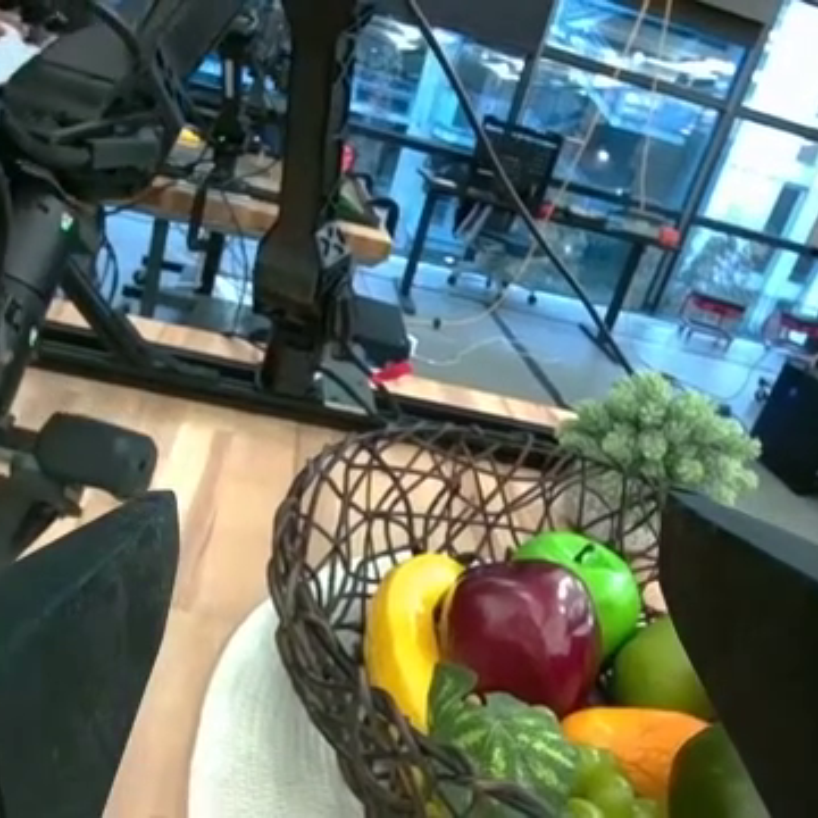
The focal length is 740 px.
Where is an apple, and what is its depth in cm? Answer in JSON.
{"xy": [516, 614], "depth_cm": 34.2}
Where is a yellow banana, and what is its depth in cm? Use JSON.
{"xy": [401, 639], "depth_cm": 36.9}
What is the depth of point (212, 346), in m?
0.81
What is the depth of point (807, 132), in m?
4.30
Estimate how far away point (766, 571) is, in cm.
8.1
